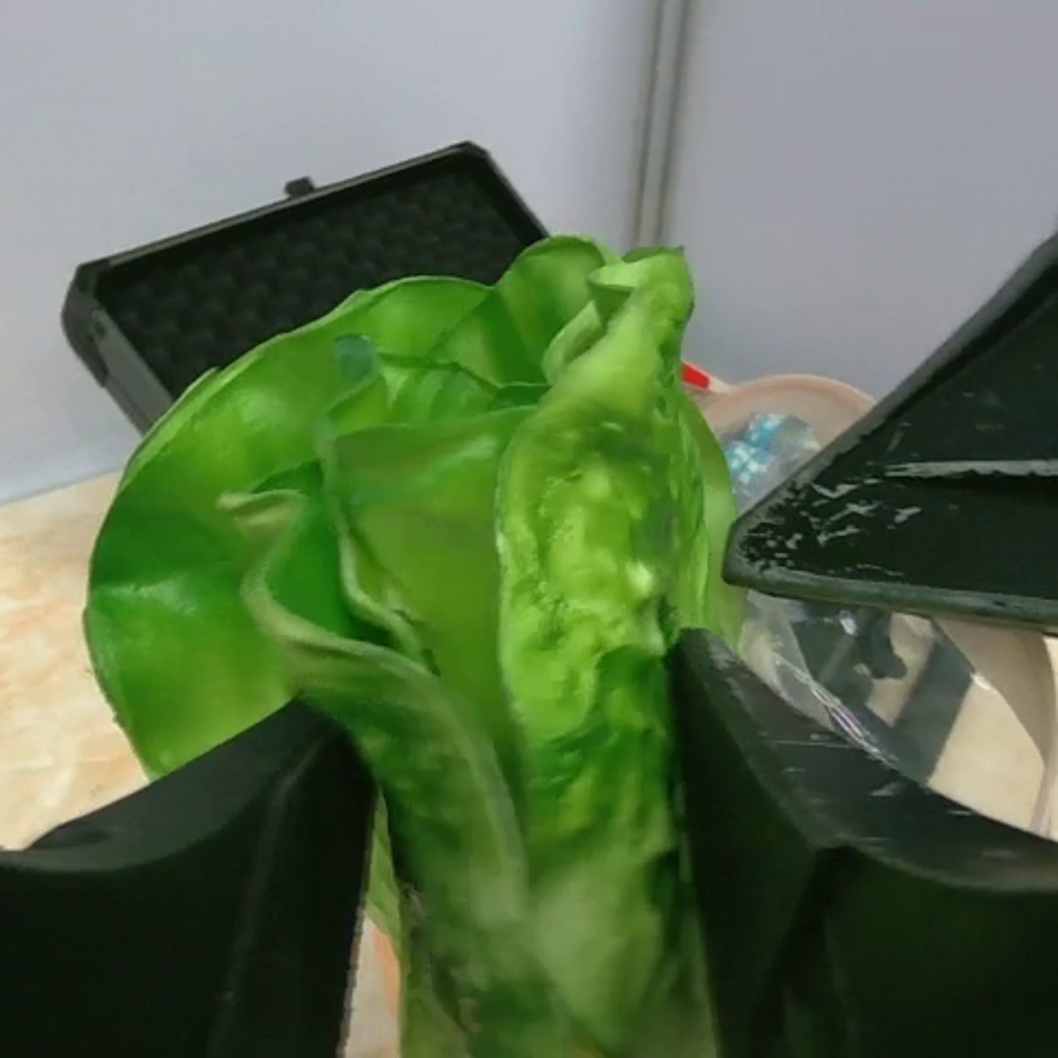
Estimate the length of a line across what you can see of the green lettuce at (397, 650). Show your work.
Real size ≈ 7.7 cm
Edge pixels: (94, 655), (667, 646)
Size in pixels = √((667 - 94)² + (655 - 646)²) = 573 px
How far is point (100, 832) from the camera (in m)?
0.074
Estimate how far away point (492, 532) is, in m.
0.105
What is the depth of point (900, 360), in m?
0.745
